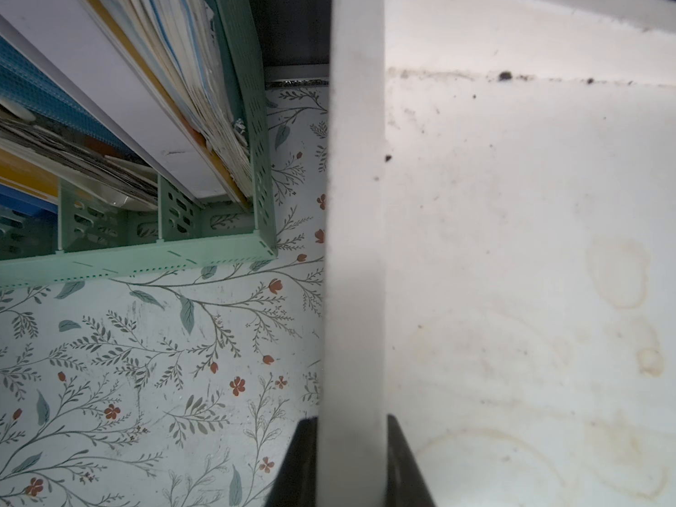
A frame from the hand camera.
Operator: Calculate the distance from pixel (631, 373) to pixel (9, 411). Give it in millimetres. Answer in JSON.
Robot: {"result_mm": 502}
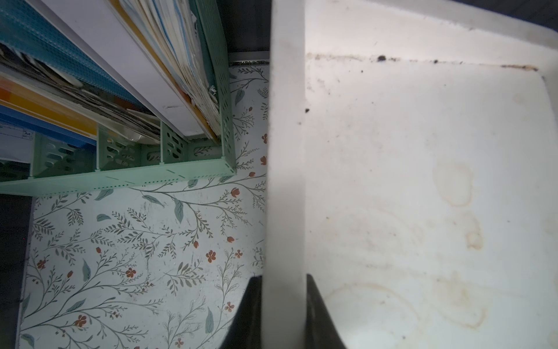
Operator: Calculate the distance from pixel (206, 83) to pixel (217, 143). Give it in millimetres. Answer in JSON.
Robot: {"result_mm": 133}
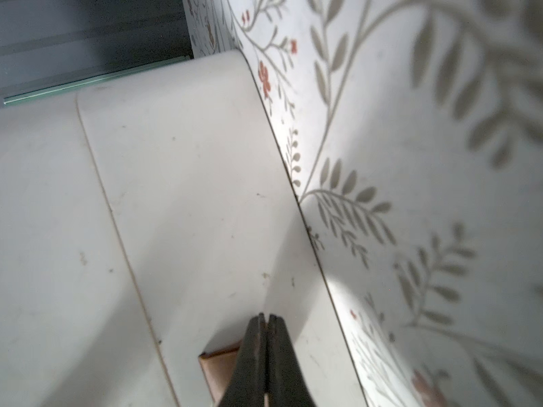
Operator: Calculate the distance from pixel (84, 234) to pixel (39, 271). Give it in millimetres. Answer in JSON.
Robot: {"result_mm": 18}
